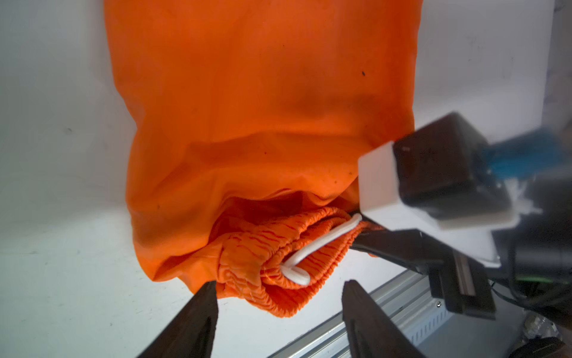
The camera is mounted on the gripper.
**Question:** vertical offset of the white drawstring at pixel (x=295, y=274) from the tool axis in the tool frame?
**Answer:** 3.3cm down

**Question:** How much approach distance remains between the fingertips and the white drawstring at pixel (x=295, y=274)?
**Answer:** 3.4cm

